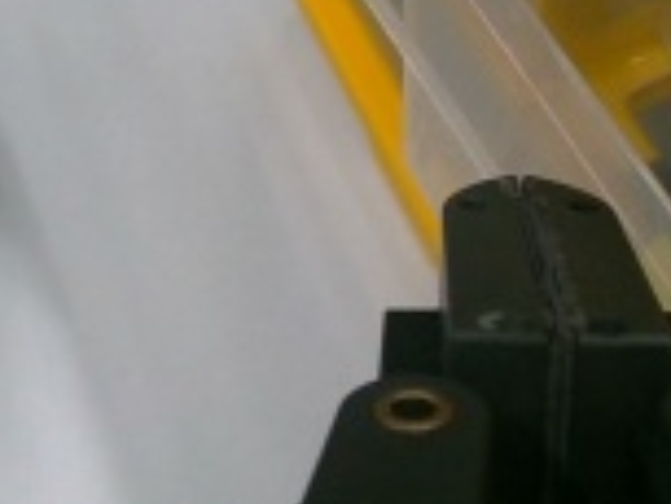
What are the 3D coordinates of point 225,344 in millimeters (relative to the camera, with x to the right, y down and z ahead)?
(-34, 29, 310)

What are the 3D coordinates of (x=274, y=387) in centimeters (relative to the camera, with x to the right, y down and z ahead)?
(-1.8, 4.2, 30.3)

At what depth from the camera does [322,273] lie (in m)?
0.318

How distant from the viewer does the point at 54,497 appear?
0.294 m

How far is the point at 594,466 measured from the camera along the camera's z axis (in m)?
0.082

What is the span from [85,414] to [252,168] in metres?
0.097

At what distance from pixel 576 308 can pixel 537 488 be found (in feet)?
0.053

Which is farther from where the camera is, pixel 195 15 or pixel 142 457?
pixel 195 15

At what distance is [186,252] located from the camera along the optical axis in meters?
0.325

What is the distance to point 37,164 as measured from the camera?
0.342 meters

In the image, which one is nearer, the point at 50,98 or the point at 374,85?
the point at 374,85

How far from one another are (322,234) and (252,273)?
0.088ft

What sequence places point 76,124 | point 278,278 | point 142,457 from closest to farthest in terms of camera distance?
point 142,457
point 278,278
point 76,124

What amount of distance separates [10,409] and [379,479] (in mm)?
262

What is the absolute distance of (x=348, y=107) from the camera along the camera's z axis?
0.344m

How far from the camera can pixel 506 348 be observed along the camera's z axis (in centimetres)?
8.1

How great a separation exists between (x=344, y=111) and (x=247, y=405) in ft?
0.362

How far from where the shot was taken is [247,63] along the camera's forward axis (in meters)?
0.355

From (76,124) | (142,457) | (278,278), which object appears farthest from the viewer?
(76,124)

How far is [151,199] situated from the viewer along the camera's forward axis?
334 millimetres

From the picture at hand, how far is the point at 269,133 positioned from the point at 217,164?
2.2 centimetres

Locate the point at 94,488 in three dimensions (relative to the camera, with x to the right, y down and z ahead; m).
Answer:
(-0.070, 0.069, 0.295)
